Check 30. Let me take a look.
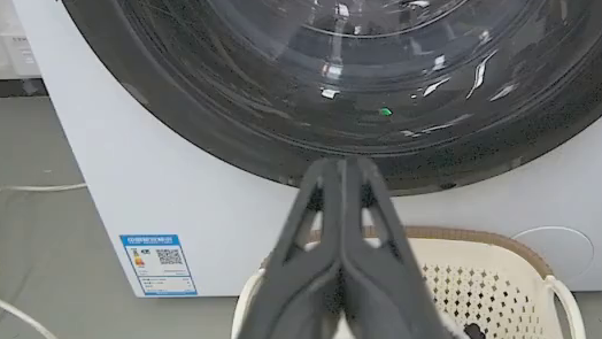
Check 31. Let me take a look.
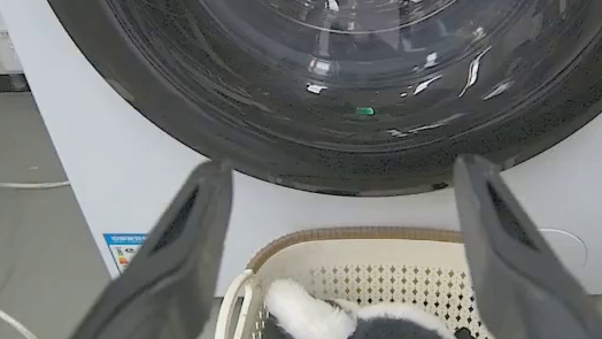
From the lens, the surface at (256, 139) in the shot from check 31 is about 48.2 cm away.
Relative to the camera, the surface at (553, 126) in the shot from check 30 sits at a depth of 44.0 cm.
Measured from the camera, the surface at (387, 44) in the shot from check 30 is 50.0 cm away.
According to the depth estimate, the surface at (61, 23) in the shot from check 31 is 44.8 cm from the camera.
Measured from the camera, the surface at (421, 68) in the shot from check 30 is 49.5 cm away.
